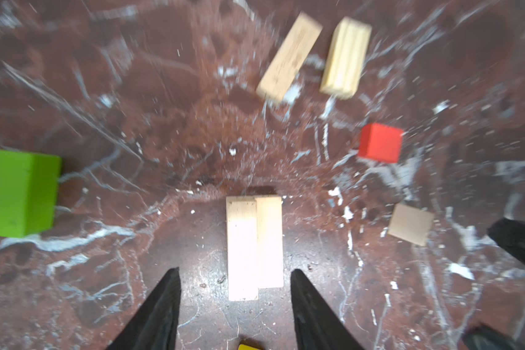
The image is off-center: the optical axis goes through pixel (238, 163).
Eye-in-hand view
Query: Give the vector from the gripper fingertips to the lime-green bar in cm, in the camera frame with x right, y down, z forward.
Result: [-16.5, -3.9, 6.5]
